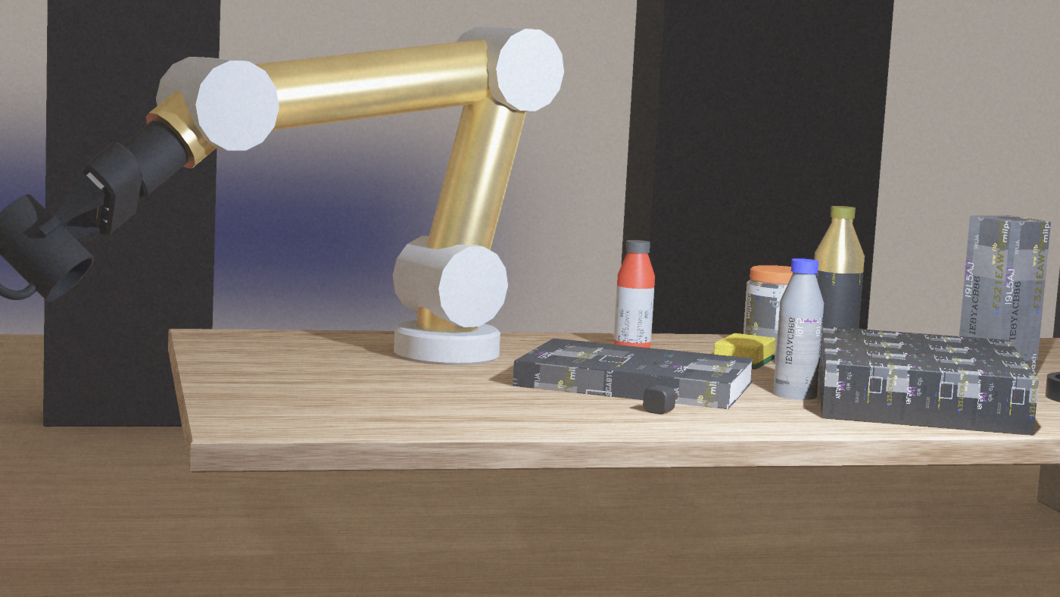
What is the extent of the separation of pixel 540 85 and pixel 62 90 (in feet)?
9.475

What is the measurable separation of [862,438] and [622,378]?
279 millimetres

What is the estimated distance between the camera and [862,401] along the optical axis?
1850 millimetres

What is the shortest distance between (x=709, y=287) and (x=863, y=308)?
489mm

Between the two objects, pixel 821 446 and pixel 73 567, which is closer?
pixel 821 446

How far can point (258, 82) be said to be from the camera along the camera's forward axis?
1.873m

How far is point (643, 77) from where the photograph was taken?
5.014 metres

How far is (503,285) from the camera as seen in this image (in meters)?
2.077

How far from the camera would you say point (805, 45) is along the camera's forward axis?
494.8 centimetres

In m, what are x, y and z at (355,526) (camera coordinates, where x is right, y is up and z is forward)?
(-0.400, -0.523, 3.968)

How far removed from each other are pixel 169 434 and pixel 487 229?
288.3 centimetres

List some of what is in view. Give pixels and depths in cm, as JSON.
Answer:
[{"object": "bottle", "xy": [799, 334], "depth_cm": 194.3}, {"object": "book", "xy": [634, 372], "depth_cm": 191.0}]

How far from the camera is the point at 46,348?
15.545ft

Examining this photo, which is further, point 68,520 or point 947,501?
point 947,501

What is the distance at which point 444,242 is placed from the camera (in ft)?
6.765

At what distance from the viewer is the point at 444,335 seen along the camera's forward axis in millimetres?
2049

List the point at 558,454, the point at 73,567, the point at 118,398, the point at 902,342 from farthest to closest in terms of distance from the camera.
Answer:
the point at 118,398 → the point at 73,567 → the point at 902,342 → the point at 558,454

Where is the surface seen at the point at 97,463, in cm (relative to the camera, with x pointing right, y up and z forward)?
(-110.2, -41.9, 441.3)
